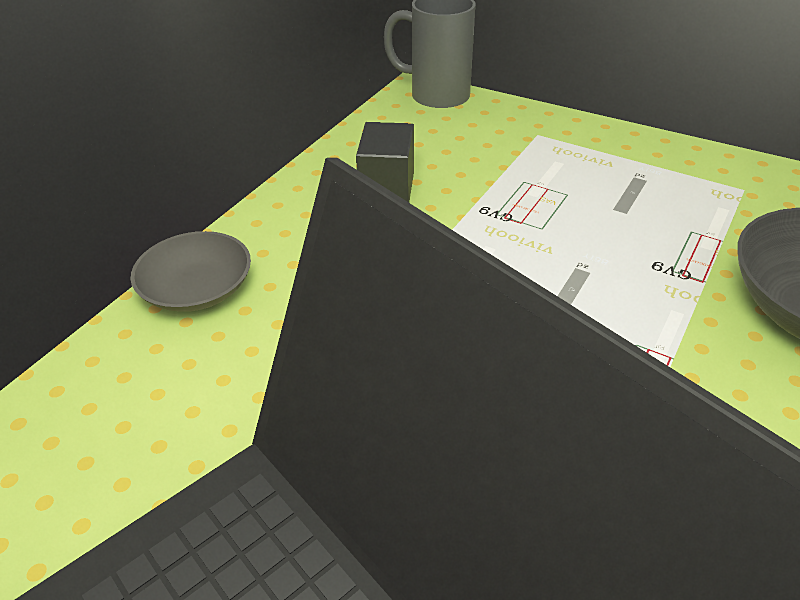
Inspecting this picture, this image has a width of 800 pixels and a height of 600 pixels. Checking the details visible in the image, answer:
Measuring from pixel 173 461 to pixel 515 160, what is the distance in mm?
441

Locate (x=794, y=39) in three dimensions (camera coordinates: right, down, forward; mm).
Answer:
(1848, -1220, 3229)

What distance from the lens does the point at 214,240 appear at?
57.7 cm

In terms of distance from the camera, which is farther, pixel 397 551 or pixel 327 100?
pixel 327 100

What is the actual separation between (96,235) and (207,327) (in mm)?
1857

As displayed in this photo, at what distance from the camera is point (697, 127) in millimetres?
2633

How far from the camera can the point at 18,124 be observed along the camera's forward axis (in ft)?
8.931

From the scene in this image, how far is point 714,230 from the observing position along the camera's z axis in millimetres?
607

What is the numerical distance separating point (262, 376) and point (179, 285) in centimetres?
12.4

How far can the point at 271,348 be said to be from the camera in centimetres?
50.9

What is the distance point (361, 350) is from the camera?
351mm

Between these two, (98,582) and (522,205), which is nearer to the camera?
(98,582)

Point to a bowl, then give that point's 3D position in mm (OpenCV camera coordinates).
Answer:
(191, 271), at (-172, -24, 570)

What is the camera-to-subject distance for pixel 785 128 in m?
2.619

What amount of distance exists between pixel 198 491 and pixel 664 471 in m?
0.273

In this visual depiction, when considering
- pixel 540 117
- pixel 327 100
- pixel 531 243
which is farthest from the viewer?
pixel 327 100

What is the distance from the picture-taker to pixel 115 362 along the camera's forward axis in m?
0.501

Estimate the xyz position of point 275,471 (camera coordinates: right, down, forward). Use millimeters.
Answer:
(-75, 104, 418)
